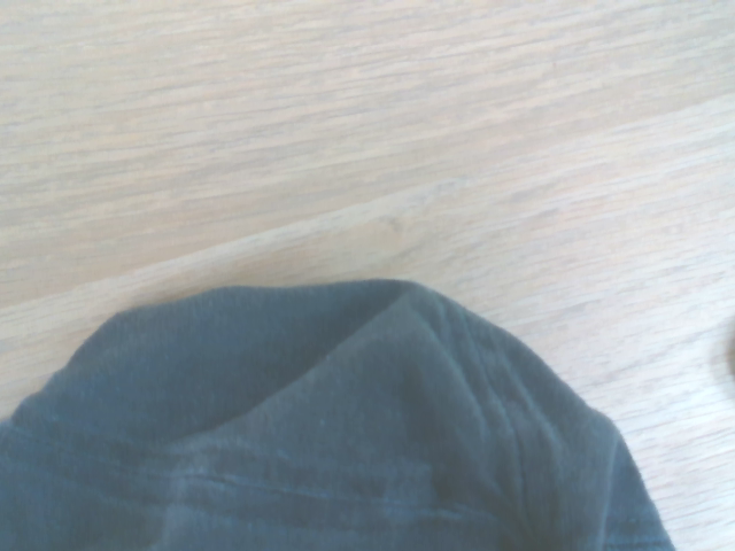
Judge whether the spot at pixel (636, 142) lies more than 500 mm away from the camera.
no
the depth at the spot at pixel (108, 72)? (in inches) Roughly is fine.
I'd estimate 8 in.
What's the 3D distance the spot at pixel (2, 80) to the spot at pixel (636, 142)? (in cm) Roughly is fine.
Looks like 18 cm.
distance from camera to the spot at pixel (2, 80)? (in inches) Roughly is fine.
Looks like 8 in.
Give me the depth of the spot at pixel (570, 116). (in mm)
Looks like 210 mm.
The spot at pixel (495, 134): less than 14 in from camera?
yes
